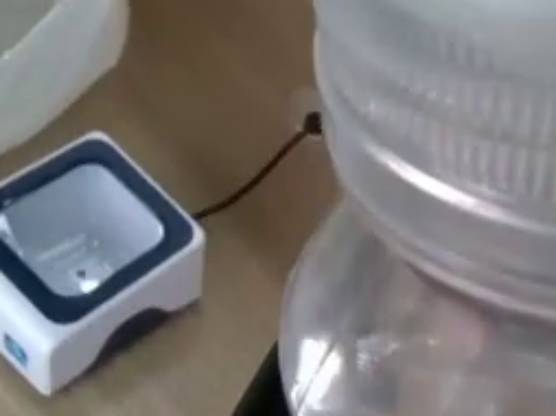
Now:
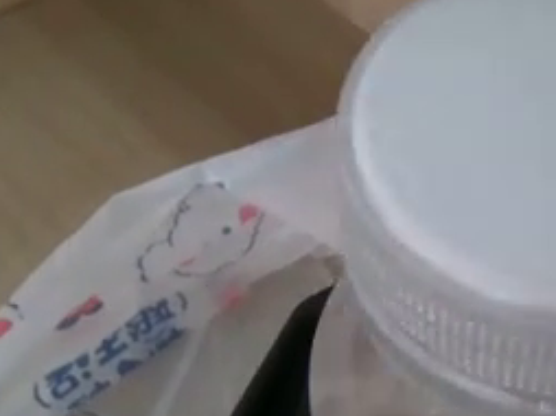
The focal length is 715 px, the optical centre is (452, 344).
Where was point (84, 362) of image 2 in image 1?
out of view
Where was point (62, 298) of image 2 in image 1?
out of view
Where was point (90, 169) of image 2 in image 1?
out of view
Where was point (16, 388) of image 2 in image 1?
out of view
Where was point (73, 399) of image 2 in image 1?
out of view
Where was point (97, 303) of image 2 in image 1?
out of view
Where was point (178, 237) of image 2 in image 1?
out of view
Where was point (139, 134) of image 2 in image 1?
out of view
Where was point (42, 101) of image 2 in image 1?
out of view
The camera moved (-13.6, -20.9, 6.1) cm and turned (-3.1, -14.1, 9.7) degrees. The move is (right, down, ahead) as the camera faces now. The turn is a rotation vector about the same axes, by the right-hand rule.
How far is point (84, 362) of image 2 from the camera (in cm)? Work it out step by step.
Same point in image 1: out of view, so can't triangulate
Depth ~ 39.4 cm
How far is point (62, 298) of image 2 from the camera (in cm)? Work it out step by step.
Same point in image 1: out of view, so can't triangulate
Depth ~ 36.0 cm
